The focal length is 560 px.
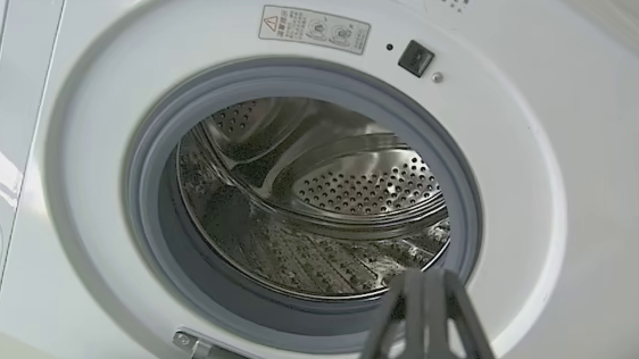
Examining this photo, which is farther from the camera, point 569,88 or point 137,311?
point 137,311

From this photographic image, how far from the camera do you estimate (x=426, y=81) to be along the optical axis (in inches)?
17.72

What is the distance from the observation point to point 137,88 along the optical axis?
49.7 centimetres

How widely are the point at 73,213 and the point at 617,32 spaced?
0.505m

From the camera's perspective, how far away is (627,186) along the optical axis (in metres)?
0.443

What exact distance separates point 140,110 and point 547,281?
1.298ft

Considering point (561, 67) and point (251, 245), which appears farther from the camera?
point (251, 245)

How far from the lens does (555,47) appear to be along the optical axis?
1.307 ft

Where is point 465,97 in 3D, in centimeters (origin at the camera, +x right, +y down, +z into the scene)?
(11.7, -6.7, 45.0)

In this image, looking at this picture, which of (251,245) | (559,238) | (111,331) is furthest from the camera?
(251,245)

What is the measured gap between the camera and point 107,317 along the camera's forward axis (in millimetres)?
628

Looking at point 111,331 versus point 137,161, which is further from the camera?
point 111,331

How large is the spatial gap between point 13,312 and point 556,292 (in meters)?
0.574

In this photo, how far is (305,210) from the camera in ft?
3.213

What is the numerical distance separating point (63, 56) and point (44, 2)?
0.039m

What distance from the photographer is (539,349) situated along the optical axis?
21.67 inches

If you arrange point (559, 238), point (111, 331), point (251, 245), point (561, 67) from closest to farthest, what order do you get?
point (561, 67)
point (559, 238)
point (111, 331)
point (251, 245)

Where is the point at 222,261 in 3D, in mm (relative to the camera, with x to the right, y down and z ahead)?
(-109, 94, 659)

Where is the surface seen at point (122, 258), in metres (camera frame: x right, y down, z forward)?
(-0.198, 0.082, 0.605)

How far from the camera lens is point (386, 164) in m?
0.910

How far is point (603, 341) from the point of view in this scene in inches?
20.97

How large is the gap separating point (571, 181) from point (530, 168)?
0.037 meters

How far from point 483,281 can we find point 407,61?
0.761ft
